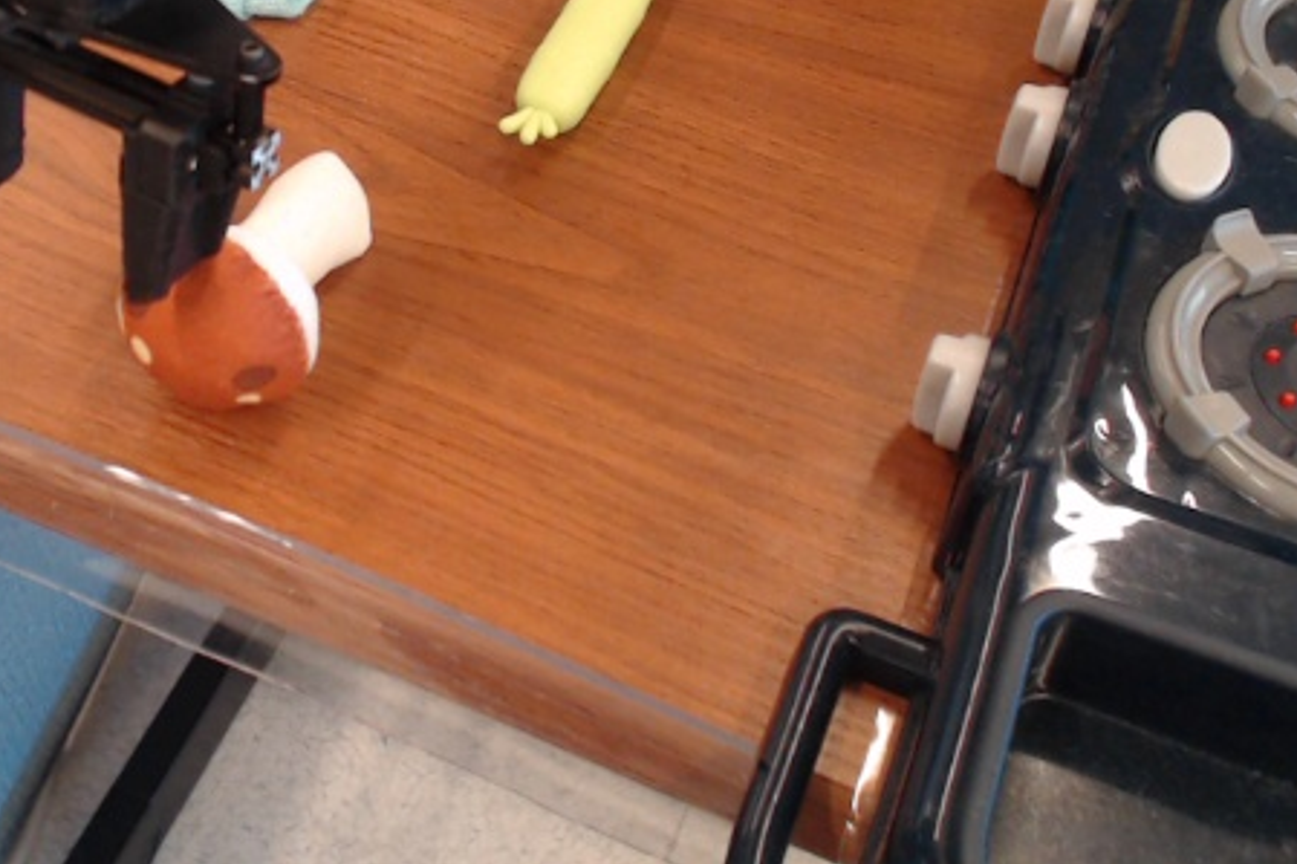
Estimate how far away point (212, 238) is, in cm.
39.2
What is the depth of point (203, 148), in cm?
35.8
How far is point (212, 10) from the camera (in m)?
0.36
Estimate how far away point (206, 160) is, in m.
0.36
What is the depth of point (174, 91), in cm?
35.5
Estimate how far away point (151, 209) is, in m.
0.36
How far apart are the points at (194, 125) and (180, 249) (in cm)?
3.2
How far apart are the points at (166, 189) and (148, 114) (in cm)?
1.6
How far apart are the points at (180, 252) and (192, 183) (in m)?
0.02
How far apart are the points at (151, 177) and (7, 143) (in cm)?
7.2
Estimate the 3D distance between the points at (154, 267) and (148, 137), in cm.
3.4
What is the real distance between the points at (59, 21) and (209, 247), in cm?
6.7
